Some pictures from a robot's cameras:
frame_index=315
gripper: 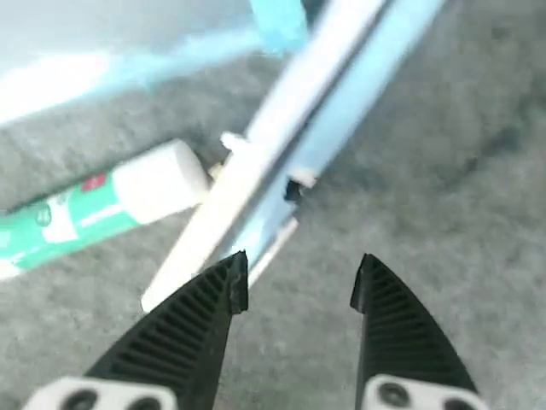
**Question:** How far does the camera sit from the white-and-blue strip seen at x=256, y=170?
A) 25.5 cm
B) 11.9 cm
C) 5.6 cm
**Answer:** B) 11.9 cm

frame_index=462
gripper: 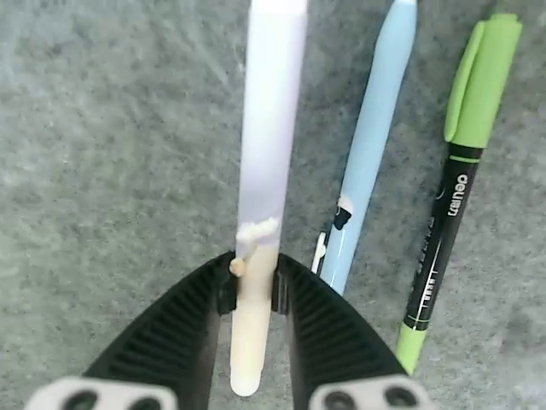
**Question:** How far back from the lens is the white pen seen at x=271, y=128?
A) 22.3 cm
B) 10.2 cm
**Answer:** B) 10.2 cm

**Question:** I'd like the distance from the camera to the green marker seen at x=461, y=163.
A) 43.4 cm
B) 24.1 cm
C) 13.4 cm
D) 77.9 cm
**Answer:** C) 13.4 cm

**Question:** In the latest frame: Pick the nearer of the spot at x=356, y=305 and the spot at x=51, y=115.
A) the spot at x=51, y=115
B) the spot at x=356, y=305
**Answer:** A) the spot at x=51, y=115

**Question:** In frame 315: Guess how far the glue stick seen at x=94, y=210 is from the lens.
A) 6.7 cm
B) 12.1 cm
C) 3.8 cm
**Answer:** B) 12.1 cm

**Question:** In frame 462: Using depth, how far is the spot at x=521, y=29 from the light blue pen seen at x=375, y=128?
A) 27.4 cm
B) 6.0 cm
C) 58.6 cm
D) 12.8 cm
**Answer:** B) 6.0 cm

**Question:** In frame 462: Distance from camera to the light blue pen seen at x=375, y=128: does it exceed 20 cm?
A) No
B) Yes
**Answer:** A) No

